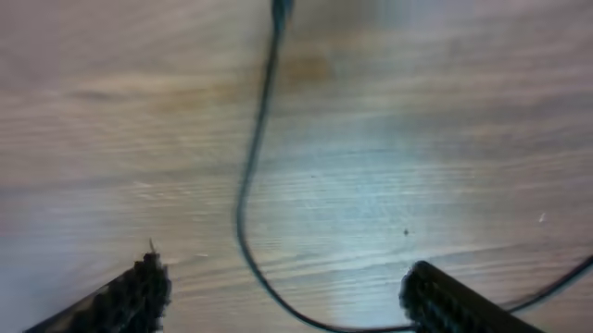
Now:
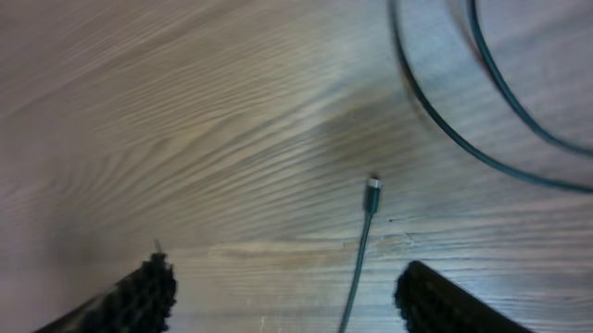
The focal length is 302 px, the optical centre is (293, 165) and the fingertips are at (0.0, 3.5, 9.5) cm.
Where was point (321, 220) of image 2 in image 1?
[211, 37]
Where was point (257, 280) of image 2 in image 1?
[126, 133]
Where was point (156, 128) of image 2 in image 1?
out of view
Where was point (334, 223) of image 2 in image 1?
[231, 42]
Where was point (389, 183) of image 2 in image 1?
out of view
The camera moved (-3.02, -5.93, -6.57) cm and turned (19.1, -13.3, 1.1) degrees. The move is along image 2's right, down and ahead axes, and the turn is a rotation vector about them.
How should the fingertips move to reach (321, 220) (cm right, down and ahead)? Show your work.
Same point in image 1: (211, 37)
Lens distortion: small
Without the rotation = (211, 37) rotated by (-19.1, 13.3, -1.1) degrees = (286, 148)
Parallax in y = 148 − 220 = -72 px
Pixels from centre = 148 − 165 = -17 px
Depth = (focal length × move down − pixels from centre × move ahead) / parallax = (302 × (-5.93) − (-17) × (-6.57)) / (-72) = (-1790.86 − 111.69) / (-72) = -1902.55 / (-72) = 26.4 cm
Right of the camera = (x − centre x) × depth / focal length = (321 − 293) × 26.4 / 302 = 2.4 cm
Down from the camera = (y − centre y) × depth / focal length = (220 − 165) × 26.4 / 302 = 4.8 cm
From the fingertips = (right, down, depth) − fingertips = (2.4, 4.8, 26.4) − (0.0, 3.5, 9.5) = (2.4, 1.3, 16.9) cm
Would closing now pinch that exact spot? no
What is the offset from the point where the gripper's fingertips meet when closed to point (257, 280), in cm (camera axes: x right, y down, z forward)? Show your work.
Same point in image 1: (126, 133)
Lens distortion: small
Without the rotation = (126, 133) rotated by (-19.1, 13.3, -1.1) degrees = (207, 236)
Parallax in x = 207 − 257 = -50 px
Pixels from centre = 207 − 293 = -86 px
Depth = (focal length × move right − pixels from centre × move ahead) / parallax = (302 × (-3.02) − (-86) × (-6.57)) / (-50) = (-912.04 − 565.02) / (-50) = -1477.06 / (-50) = 29.5 cm
Right of the camera = (x − centre x) × depth / focal length = (257 − 293) × 29.5 / 302 = -3.5 cm
Down from the camera = (y − centre y) × depth / focal length = (280 − 165) × 29.5 / 302 = 11.2 cm
From the fingertips = (right, down, depth) − fingertips = (-3.5, 11.2, 29.5) − (0.0, 3.5, 9.5) = (-3.5, 7.7, 20.0) cm
Would closing now pinch that exact spot? no
